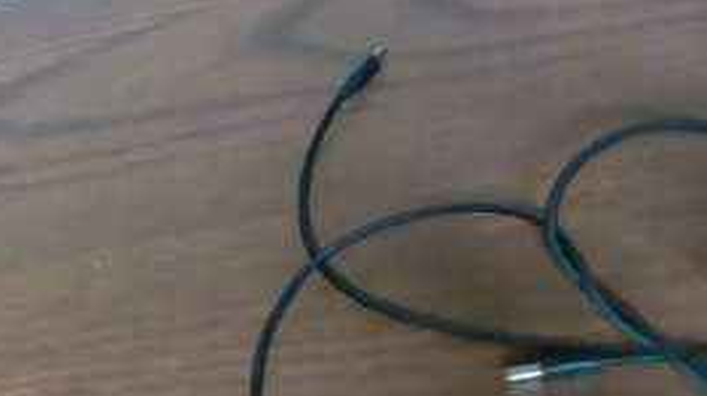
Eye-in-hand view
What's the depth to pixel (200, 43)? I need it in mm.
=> It's about 491 mm away.
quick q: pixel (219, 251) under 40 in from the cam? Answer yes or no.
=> yes
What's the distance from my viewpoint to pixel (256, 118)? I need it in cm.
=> I'd say 45.6 cm.
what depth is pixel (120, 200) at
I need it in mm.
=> Estimated at 449 mm.
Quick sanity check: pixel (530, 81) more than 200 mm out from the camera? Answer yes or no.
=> yes
